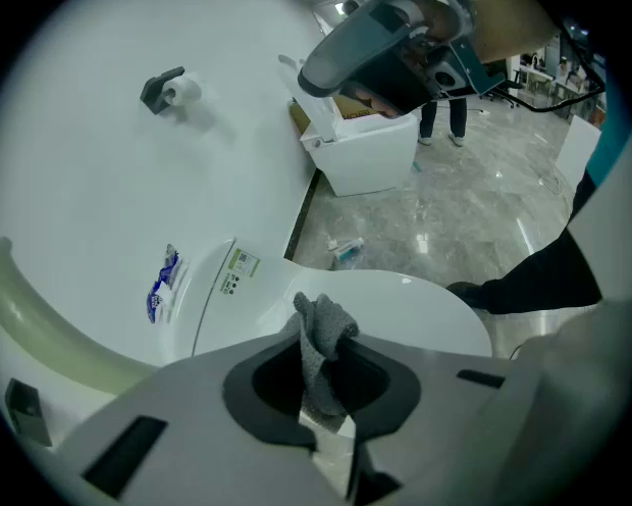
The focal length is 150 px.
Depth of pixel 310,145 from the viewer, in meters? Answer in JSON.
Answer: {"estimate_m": 0.776}
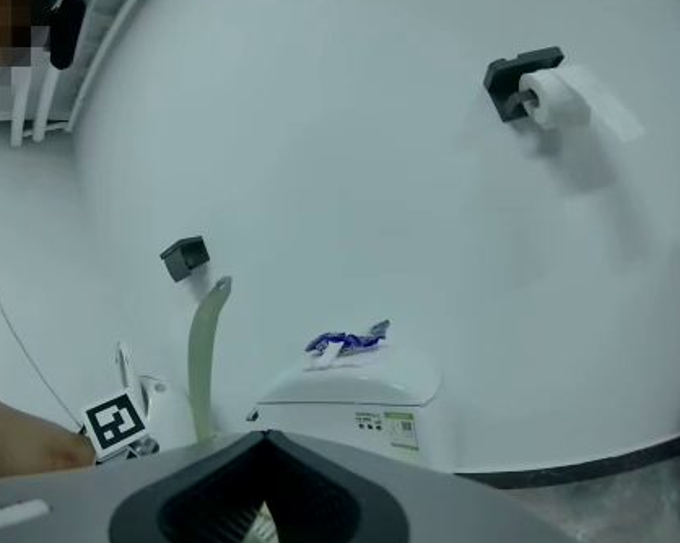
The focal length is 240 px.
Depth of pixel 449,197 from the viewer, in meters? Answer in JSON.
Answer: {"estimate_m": 0.564}
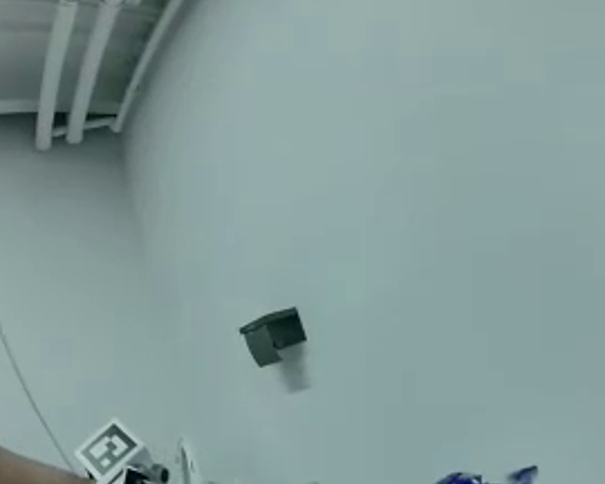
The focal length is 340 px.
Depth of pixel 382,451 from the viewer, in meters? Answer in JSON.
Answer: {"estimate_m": 0.737}
